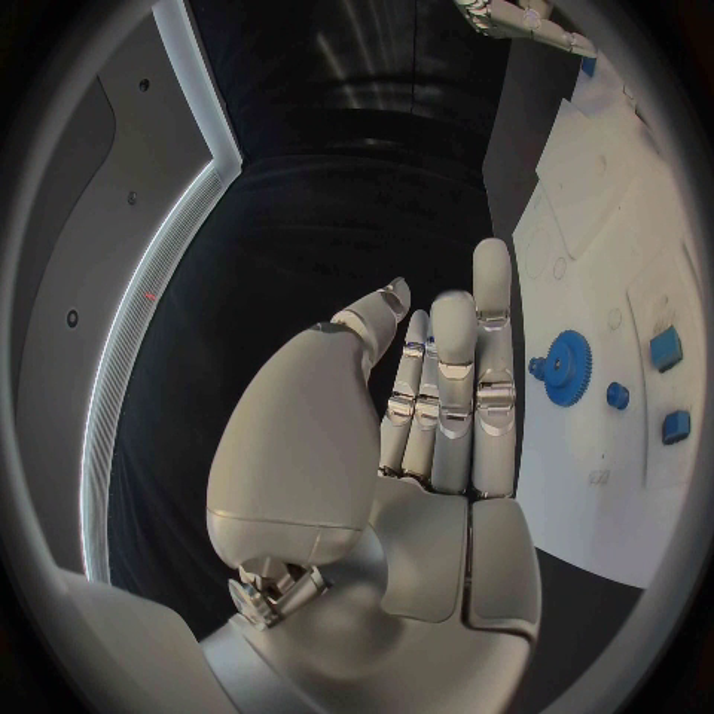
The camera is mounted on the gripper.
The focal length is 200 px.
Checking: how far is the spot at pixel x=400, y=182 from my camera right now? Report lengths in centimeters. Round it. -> ~77 centimeters
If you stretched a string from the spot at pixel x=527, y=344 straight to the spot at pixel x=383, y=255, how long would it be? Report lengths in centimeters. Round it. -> ~55 centimeters
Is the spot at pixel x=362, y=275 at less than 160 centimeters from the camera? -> yep
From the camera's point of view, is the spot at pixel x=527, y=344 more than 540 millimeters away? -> nope
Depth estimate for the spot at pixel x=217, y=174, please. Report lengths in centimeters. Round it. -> ~102 centimeters
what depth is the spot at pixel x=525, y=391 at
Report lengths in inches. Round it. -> ~9 inches
